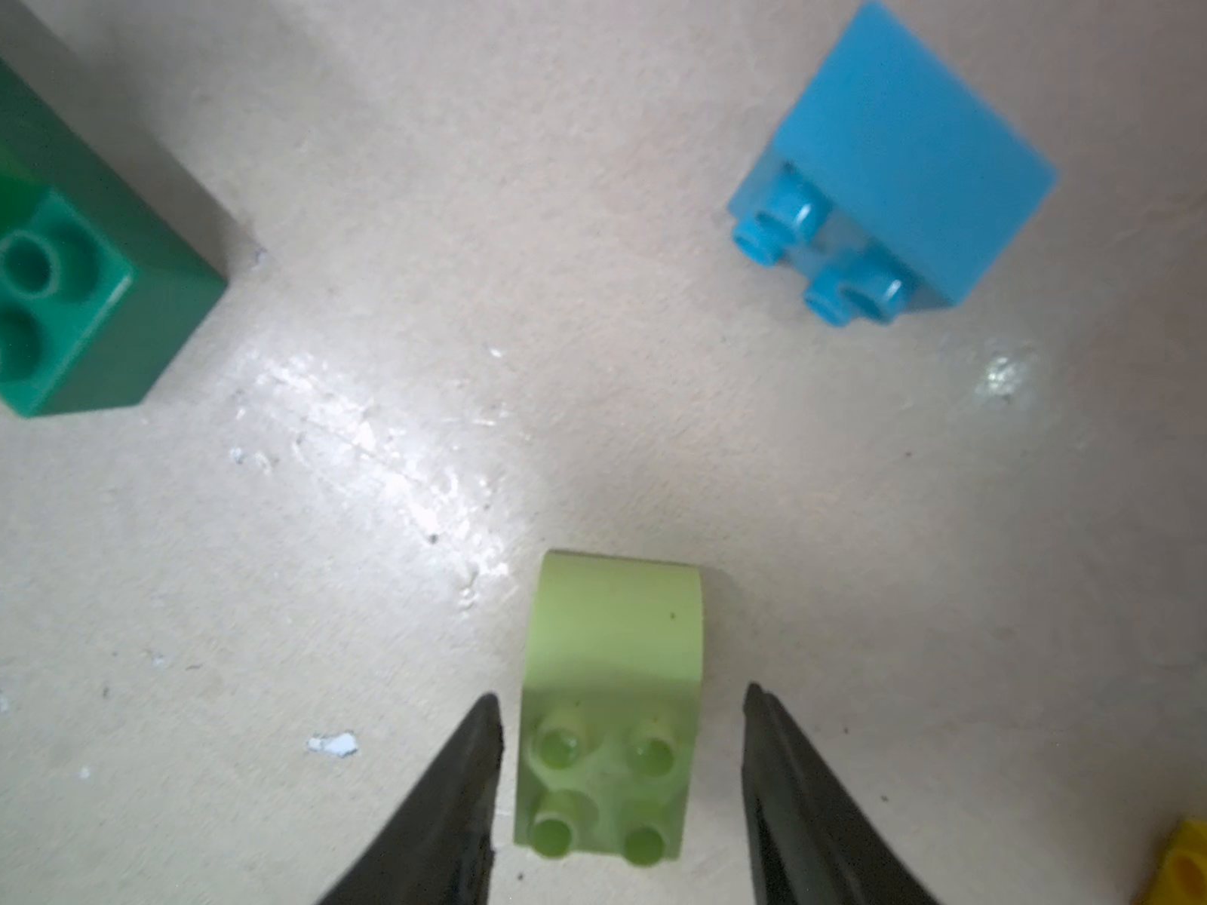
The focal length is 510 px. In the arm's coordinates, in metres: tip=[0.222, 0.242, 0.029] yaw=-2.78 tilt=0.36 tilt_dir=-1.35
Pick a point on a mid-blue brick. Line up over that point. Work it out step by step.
Mid-blue brick: at (892, 186)
Spot straight below the gripper: (628, 738)
Offset right in the picture: about 0.031 m
Offset up in the picture: about 0.085 m
Picture right, in the arm's axes = (cos(yaw), sin(yaw)) = (cos(-2.78), sin(-2.78)) = (-0.935, -0.354)
Picture up, in the arm's axes = (-sin(yaw), cos(yaw)) = (0.354, -0.935)
Move = offset right * picture right + offset up * picture up = 0.031 * (-0.935, -0.354) + 0.085 * (0.354, -0.935) = (0.001, -0.090) m
New position = tip + move = (0.222, 0.242) + (0.001, -0.090) = (0.223, 0.152) m
Length of the move = sqrt(0.001^2 + (-0.090)^2) = 0.090 m
Lined up to begin with (within 0.02 m)? 0.090 >= 0.02, so no
